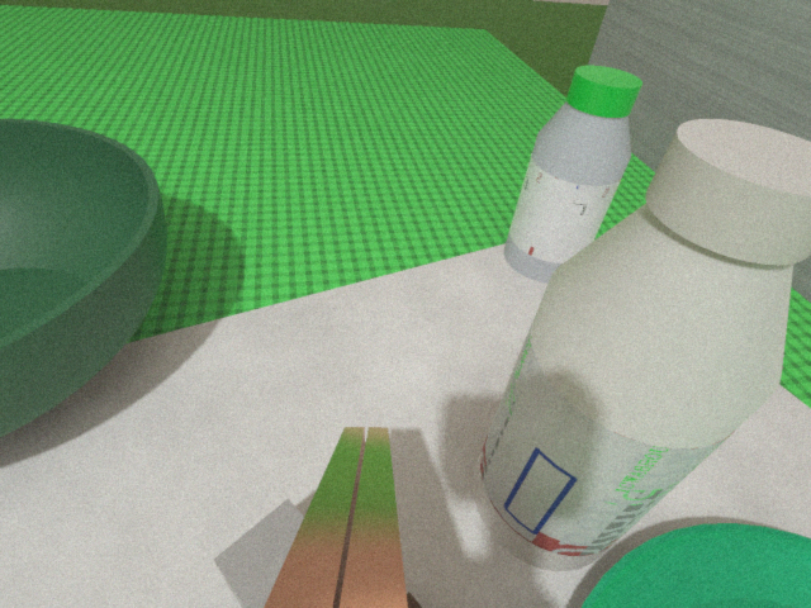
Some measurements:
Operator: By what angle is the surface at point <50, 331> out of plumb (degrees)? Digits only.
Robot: 1
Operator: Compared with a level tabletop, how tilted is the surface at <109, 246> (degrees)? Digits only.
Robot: 44
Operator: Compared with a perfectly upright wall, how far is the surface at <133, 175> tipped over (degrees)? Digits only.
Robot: 4
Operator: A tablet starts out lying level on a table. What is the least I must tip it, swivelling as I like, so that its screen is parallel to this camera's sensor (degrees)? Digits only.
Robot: 47
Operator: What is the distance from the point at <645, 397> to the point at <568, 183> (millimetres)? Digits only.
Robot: 156
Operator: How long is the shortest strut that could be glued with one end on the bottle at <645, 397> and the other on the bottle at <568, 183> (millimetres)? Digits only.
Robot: 101
